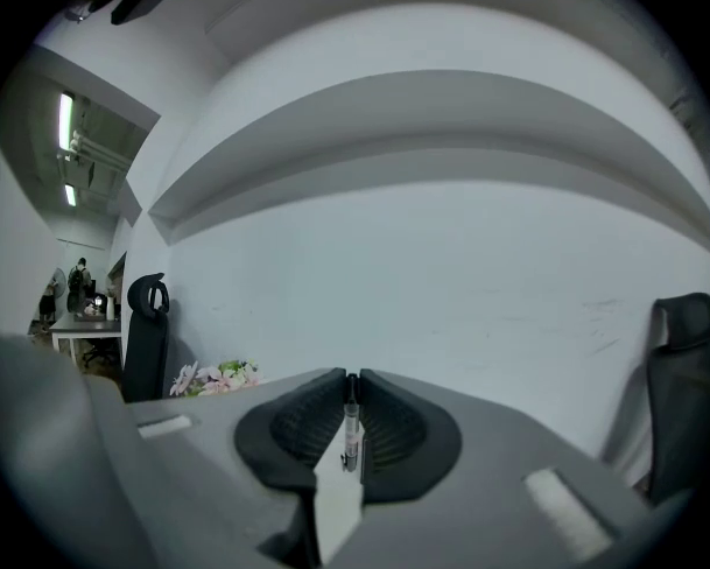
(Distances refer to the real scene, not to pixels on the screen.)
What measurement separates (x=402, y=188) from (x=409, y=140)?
0.469 ft

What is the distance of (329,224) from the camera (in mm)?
379

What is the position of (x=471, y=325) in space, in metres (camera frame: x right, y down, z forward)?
(0.211, 0.075, 0.281)

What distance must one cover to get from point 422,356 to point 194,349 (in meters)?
0.761

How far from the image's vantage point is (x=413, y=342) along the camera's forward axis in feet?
1.013

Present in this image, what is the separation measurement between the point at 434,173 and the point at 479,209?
122 mm

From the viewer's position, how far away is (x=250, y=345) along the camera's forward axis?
41.6 cm

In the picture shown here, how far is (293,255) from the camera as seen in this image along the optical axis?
15.69 inches

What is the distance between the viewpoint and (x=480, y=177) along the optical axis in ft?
0.953

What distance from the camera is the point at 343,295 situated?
0.355 metres

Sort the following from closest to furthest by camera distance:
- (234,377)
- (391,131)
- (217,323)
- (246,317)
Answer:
(234,377), (391,131), (246,317), (217,323)

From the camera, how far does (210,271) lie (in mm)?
495

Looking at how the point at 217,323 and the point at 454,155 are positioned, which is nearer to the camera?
the point at 454,155

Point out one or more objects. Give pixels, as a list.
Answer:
- slim pen [350, 434]

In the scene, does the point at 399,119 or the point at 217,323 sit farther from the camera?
the point at 217,323

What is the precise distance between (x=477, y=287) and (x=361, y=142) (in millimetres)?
428

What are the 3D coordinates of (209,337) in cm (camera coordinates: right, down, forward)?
(-48.2, 17.8, 47.2)

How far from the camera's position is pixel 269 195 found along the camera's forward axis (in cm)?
44.4
